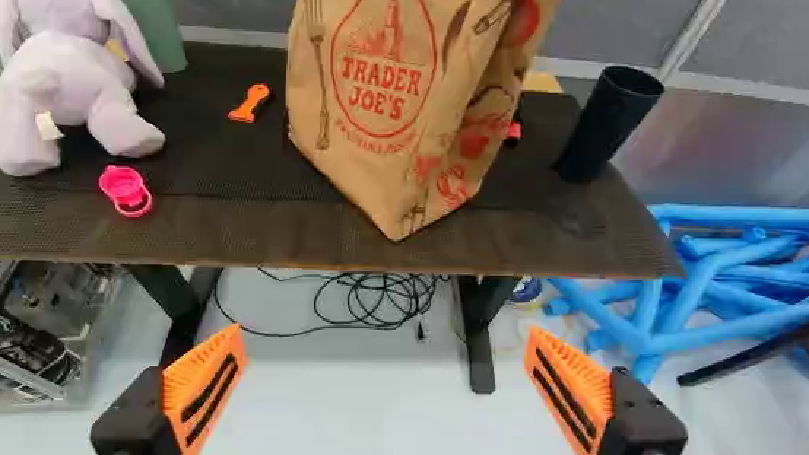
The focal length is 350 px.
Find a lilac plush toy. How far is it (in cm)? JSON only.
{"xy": [57, 88], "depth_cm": 45.3}
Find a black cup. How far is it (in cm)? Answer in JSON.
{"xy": [611, 121], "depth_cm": 52.0}
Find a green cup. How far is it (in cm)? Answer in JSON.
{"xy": [149, 16], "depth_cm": 60.9}
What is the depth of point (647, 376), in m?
1.045
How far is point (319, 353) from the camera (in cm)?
106.2
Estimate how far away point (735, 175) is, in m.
1.250
